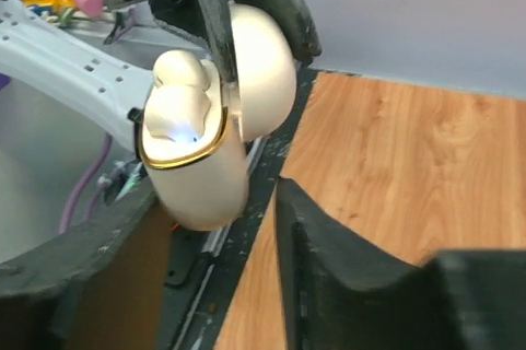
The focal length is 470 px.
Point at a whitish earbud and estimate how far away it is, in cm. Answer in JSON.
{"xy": [179, 102], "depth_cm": 10.7}
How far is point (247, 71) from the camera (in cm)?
9.9
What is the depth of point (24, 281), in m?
0.067
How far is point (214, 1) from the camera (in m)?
0.116
